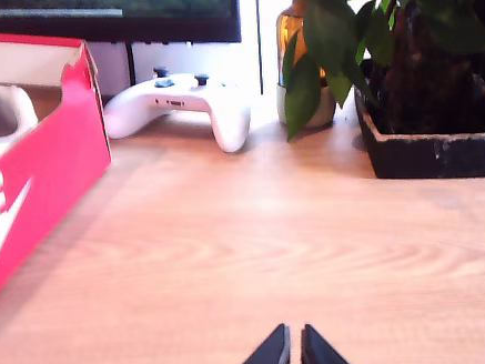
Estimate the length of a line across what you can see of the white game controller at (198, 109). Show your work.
Physical span ≈ 14.6 cm
Opposite edges: (110, 99), (249, 116)
Span in the image = √((249 - 110)² + (116 - 99)²) = 140 px
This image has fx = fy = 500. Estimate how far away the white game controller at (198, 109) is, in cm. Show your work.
Distance = focal length × physical span / span in the image = 500 × 14.6 / 140 = 52.1 cm
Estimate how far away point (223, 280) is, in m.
0.34
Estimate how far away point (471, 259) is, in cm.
34.7
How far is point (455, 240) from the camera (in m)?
0.36
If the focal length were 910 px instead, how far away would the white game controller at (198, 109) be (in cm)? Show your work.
Distance = focal length × physical span / span in the image = 910 × 14.6 / 140 = 94.9 cm
